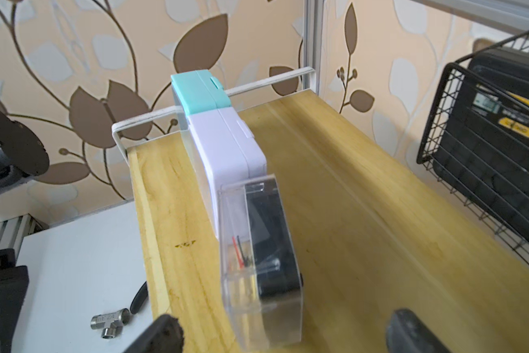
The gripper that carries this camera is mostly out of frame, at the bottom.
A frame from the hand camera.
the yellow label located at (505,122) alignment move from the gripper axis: 5.3 inches right, 1.6 inches up.
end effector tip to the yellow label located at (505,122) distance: 6.7 inches.
